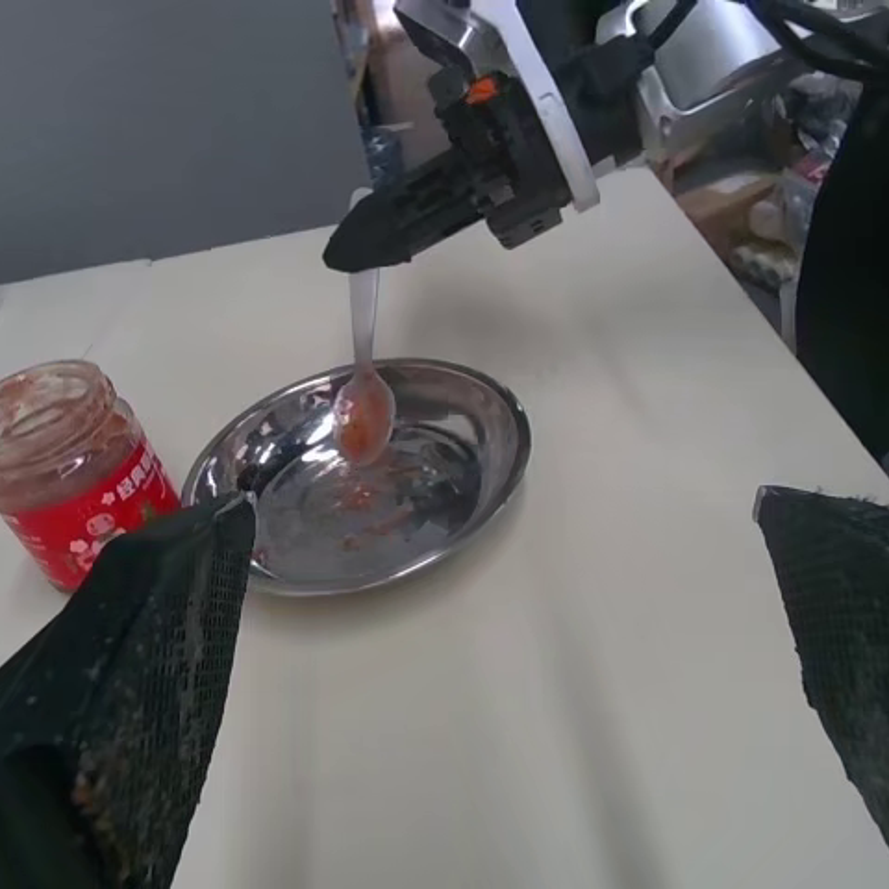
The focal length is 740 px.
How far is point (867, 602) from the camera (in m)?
0.075
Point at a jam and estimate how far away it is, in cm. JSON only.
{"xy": [43, 413], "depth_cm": 25.7}
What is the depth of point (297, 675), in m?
0.241
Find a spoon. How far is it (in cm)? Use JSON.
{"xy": [365, 371], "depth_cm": 32.8}
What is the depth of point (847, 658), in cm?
8.0
